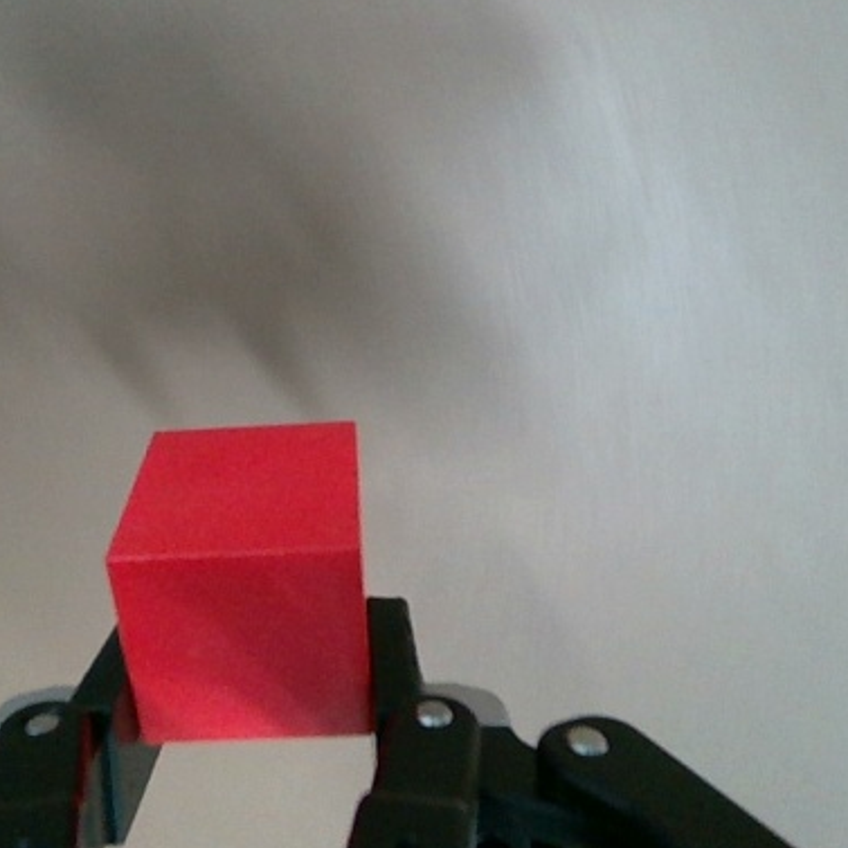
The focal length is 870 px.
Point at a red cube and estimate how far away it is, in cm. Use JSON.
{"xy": [235, 558], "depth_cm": 11.5}
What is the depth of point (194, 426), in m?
0.242
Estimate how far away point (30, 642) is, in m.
0.270
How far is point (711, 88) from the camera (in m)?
0.201
